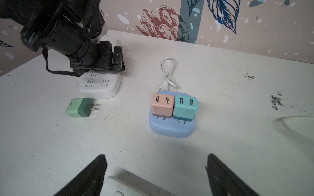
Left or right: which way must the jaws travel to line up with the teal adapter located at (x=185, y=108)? Right.
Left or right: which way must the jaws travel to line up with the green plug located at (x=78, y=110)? Left.
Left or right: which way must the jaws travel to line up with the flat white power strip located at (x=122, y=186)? Left.
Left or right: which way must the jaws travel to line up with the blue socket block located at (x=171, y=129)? Right.
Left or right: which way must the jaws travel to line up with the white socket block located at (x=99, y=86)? Left.
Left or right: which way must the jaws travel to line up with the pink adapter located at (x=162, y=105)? Right.
